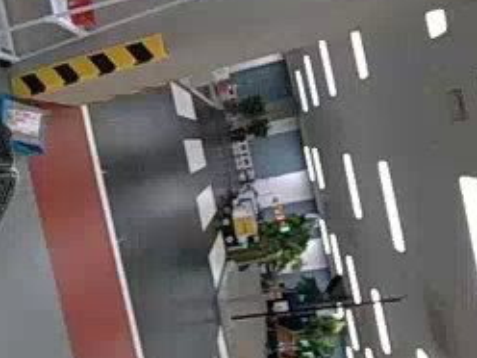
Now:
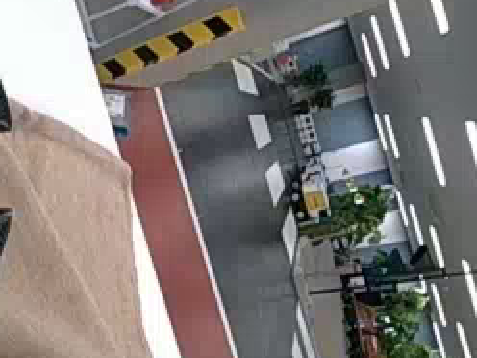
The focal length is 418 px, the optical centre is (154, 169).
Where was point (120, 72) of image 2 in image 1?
[39, 88]
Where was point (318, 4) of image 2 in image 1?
[239, 41]
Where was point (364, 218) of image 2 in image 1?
[288, 245]
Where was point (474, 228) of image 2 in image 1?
[382, 260]
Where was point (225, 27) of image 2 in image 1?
[148, 54]
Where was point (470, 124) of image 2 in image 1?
[382, 163]
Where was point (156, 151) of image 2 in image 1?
[77, 171]
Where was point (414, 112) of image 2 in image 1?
[337, 148]
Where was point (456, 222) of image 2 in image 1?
[369, 253]
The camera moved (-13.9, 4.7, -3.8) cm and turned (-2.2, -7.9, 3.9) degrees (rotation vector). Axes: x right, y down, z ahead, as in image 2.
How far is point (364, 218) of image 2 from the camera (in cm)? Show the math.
In image 1: (288, 245)
Lens distortion: small
Corrected for the turn = (288, 245) rotated by (2.2, 7.9, -3.9) degrees = (359, 221)
Parallax in x = 359 - 364 = -5 px, too small to triangulate
Depth by eye ≈ 821.5 cm
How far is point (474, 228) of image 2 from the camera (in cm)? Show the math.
In image 1: (382, 260)
Lens distortion: small
Corrected for the turn = (382, 260) rotated by (2.2, 7.9, -3.9) degrees = (467, 232)
Parallax in x = 467 - 474 = -7 px, too small to triangulate
Depth by eye ≈ 630.1 cm
